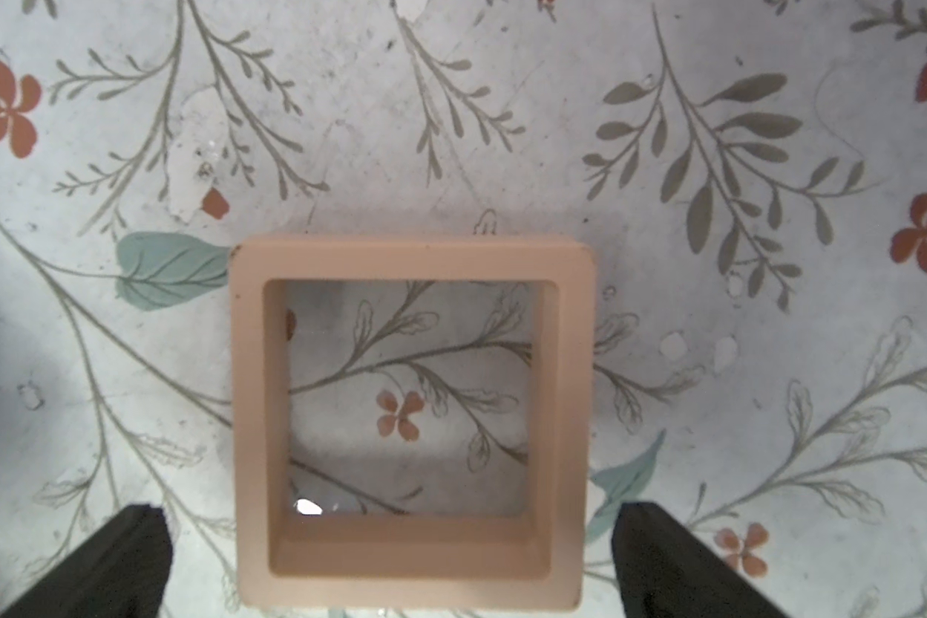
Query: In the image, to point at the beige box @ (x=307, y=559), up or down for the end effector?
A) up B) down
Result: B
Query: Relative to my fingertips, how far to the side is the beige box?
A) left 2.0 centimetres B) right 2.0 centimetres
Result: A
